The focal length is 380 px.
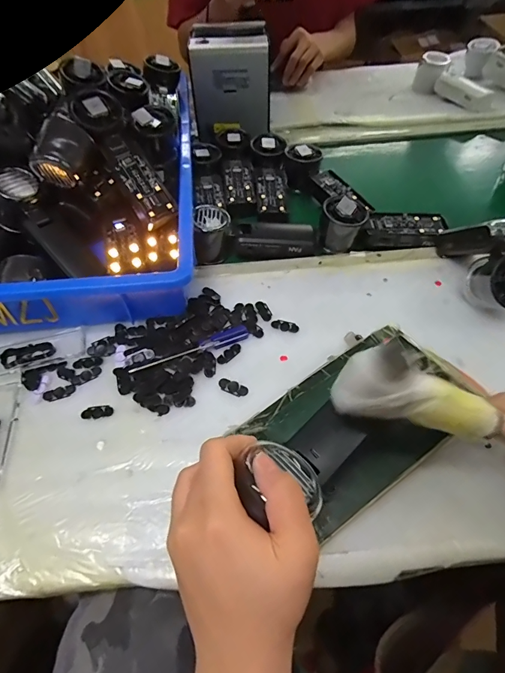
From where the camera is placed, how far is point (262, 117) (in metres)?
0.649

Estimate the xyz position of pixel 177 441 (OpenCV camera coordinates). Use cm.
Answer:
(-6.7, 9.3, 33.4)

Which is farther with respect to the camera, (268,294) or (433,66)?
(433,66)

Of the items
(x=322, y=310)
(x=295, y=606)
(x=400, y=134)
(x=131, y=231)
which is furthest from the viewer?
(x=400, y=134)

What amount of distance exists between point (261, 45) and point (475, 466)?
63.0 centimetres

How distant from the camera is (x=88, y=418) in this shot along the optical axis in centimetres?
34.9

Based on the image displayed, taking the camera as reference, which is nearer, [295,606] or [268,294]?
[295,606]

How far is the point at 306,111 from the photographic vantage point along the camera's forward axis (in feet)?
2.467

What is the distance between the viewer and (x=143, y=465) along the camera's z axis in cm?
32.1

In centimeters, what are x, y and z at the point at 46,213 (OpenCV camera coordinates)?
(-24.0, -14.4, 44.0)

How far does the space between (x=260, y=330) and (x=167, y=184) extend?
0.817 feet

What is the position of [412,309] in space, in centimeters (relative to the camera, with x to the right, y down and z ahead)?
(17.6, -3.0, 41.5)

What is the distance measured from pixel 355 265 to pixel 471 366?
176 millimetres

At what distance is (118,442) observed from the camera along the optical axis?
1.100ft

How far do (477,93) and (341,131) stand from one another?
260 mm

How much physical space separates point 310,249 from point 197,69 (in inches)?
14.23

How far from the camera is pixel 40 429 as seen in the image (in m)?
0.348

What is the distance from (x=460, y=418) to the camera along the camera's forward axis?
0.254 meters

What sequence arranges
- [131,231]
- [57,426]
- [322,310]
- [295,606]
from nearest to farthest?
[295,606] < [57,426] < [322,310] < [131,231]

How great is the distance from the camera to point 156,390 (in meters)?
0.362

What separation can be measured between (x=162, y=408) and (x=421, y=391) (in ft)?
0.733

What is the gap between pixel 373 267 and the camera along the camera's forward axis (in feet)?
1.495

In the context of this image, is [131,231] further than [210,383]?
Yes
